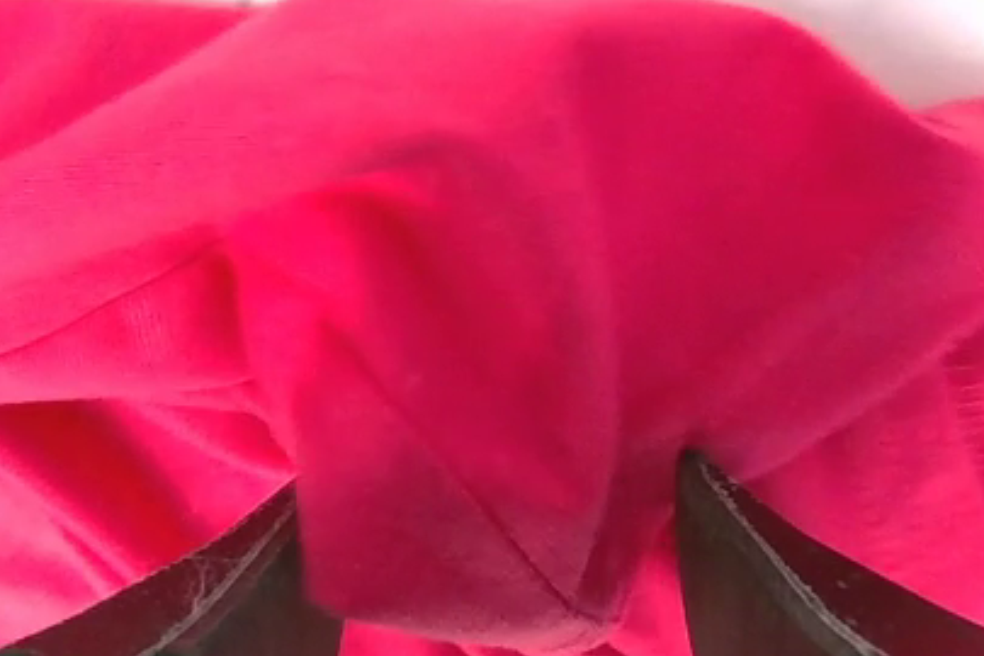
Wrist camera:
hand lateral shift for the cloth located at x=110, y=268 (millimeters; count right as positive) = -54
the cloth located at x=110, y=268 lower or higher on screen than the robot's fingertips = higher
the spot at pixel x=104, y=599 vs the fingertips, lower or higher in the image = lower
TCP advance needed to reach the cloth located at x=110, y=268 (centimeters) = 1
